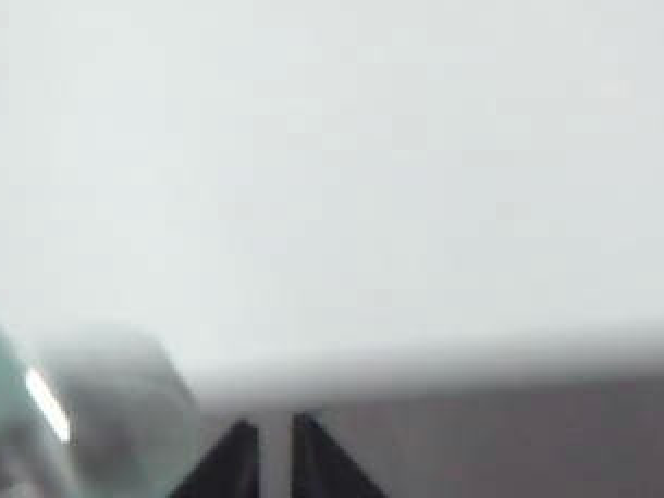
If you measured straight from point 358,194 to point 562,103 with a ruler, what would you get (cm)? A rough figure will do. roughly 17 centimetres
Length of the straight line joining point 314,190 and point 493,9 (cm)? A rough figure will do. Around 19 centimetres.
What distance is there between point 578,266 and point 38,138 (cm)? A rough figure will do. Around 44 centimetres.
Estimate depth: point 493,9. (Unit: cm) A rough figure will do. Around 70 centimetres.
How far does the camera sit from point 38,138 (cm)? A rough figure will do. Point 38,138 sits about 78 centimetres away.
